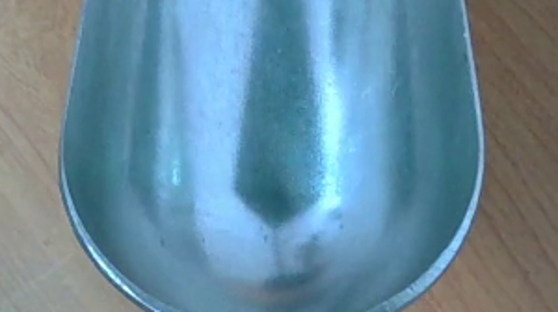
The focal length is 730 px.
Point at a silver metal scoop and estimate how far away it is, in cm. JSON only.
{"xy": [274, 147], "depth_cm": 11.3}
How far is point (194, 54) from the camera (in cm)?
11.8
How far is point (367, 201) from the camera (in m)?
0.110
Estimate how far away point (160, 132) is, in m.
0.112
